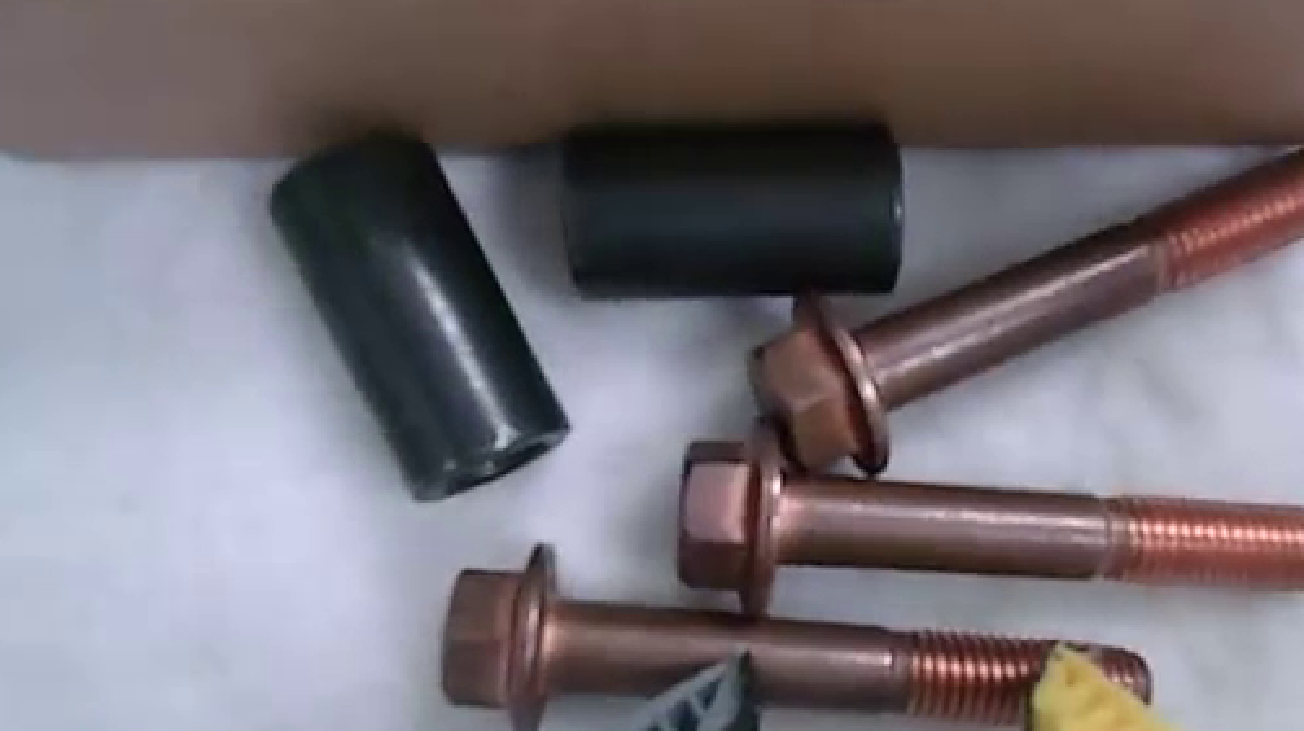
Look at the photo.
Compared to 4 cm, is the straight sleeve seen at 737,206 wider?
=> Nope
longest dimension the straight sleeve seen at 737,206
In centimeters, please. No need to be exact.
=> Roughly 5 cm
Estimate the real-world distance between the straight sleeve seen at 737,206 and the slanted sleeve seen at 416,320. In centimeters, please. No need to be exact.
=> Roughly 5 cm
